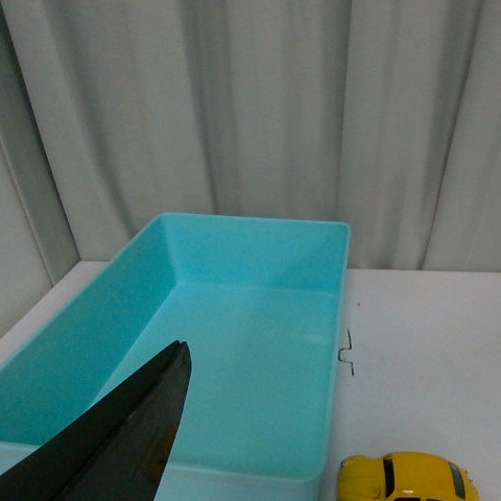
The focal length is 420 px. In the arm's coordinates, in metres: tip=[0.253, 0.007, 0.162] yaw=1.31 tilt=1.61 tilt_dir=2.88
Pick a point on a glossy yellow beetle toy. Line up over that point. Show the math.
Glossy yellow beetle toy: pixel (406, 477)
Spot straight below the gripper: below the picture
Error right in the picture ≈ 0.064 m
Error up in the picture ≈ 0.110 m
Picture right, in the arm's axes = (cos(yaw), sin(yaw)) = (cos(1.31), sin(1.31)) = (0.258, 0.966)
Picture up, in the arm's axes = (-sin(yaw), cos(yaw)) = (-0.966, 0.258)
Move = error right × picture right + error up × picture up = 0.064 × (0.258, 0.966) + 0.110 × (-0.966, 0.258) = (-0.090, 0.090) m
Goal = tip + move = (0.253, 0.007) + (-0.090, 0.090) = (0.163, 0.097) m
Length of the move = √((-0.090)² + 0.090²) = 0.127 m
Lined up before moving (within 0.02 m)? 0.127 ≥ 0.02, so no
